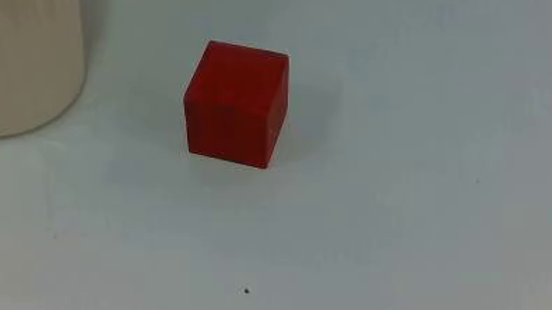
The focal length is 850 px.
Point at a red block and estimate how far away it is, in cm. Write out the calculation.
Location: (235, 97)
Opposite edges: (223, 158), (248, 48)
Apparent size = sqrt((248 - 223)^2 + (158 - 48)^2) = 113 px
Actual size ≈ 6.7 cm
Distance from the camera = focal length * actual size / apparent size = 850 * 6.7 / 113 = 50.4 cm
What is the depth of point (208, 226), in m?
0.48
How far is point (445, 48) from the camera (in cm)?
56.6
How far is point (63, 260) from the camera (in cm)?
46.6
